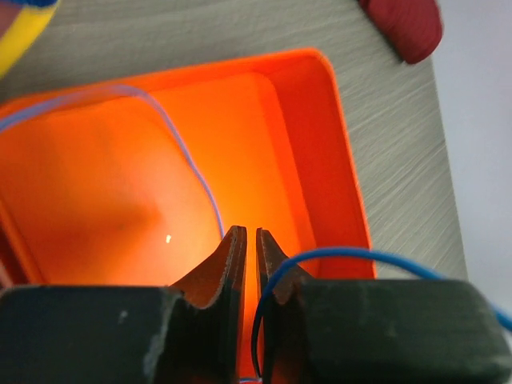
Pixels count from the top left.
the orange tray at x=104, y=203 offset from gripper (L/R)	3 inches left
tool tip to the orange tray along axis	1 inch
